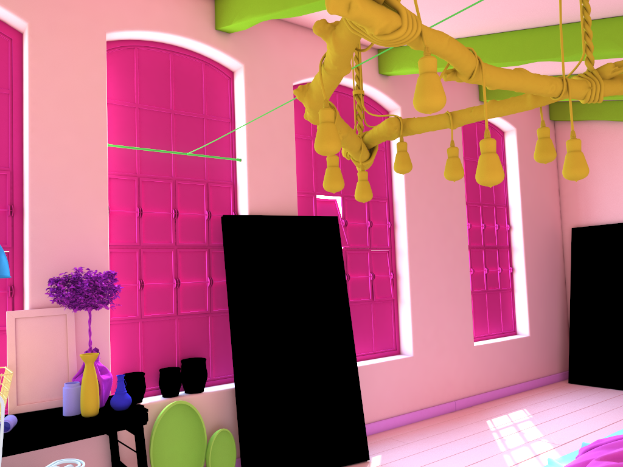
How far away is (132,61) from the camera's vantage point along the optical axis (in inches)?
179

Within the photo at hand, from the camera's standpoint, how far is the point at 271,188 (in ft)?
16.5

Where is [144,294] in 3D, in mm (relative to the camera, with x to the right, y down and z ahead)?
(-1376, 453, 4446)

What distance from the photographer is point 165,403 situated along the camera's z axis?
4260mm

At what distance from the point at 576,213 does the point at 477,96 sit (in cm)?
243

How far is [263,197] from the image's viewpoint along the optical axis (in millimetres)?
4953

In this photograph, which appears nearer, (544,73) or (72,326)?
(72,326)

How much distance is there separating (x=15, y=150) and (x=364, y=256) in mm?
3496

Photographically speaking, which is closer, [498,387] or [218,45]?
[218,45]

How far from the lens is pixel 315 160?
564cm

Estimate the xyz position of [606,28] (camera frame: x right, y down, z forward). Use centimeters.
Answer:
(221, -158, 404)

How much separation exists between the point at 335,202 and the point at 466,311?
2199 mm

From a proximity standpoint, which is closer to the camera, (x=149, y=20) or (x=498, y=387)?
(x=149, y=20)

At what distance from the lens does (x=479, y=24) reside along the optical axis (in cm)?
459

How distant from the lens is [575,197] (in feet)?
26.1

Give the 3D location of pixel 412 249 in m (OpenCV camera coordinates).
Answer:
(1.14, 0.11, 6.10)

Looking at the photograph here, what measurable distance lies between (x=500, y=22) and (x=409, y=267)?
8.80 ft

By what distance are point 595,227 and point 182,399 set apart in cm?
622

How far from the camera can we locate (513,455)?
4.74m

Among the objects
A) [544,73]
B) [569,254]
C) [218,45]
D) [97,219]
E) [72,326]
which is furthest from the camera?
[569,254]

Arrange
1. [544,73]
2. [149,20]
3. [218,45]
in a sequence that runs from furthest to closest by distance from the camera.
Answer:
[544,73] → [218,45] → [149,20]

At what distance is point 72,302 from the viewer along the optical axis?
3.64m

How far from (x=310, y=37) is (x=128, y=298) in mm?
3110
